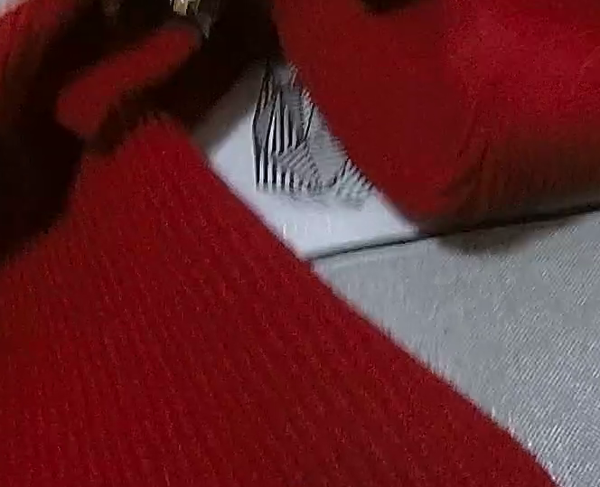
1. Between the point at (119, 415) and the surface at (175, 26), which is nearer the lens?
point at (119, 415)
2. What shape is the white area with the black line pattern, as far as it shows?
The visible part is roughly a slanted, irregular patch that's cut off by the red material on both sides.
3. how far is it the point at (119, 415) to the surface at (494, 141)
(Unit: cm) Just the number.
13.0
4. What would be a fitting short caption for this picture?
Red ribbed fabric over a pale surface
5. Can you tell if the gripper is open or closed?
No, it can't be told from this view
